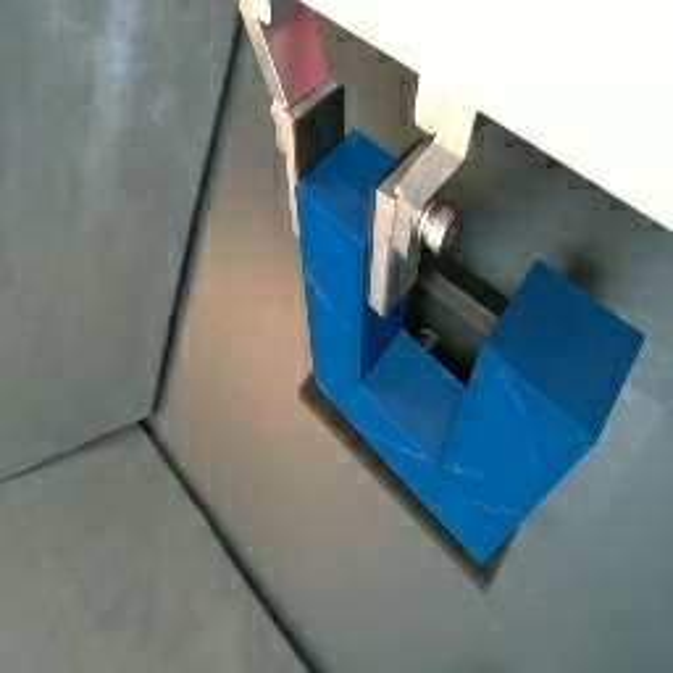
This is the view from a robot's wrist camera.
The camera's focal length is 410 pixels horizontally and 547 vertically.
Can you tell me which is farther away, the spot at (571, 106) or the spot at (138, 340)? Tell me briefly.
the spot at (138, 340)
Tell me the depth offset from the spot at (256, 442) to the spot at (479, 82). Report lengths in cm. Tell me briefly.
Looks like -23.3cm.
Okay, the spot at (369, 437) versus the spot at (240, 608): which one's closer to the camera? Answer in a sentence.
The closer one is the spot at (369, 437).
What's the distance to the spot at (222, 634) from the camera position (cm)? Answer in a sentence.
It's roughly 30.1cm from the lens.
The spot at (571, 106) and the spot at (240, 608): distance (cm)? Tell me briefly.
Looks like 32.1cm.
